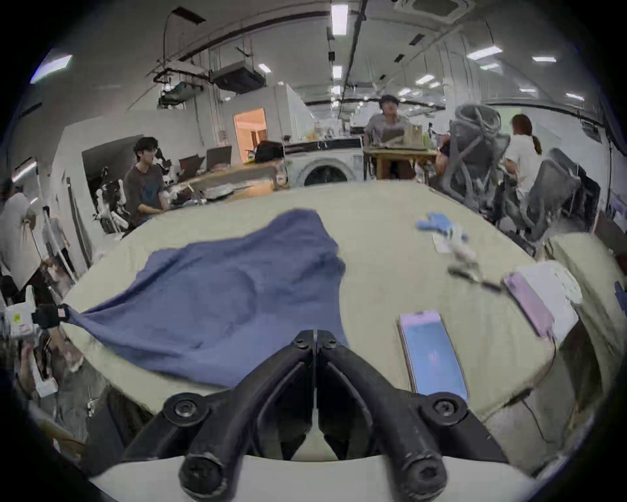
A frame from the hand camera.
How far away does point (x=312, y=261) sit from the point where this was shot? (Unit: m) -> roughly 0.379 m
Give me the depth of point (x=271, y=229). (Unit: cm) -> roughly 49.4 cm
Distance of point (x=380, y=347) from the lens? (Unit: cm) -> roughly 22.4 cm
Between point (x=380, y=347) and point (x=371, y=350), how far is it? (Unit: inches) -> roughly 0.5 in
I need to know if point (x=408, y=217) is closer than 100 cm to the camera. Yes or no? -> yes
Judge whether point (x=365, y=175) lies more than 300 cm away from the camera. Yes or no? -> no
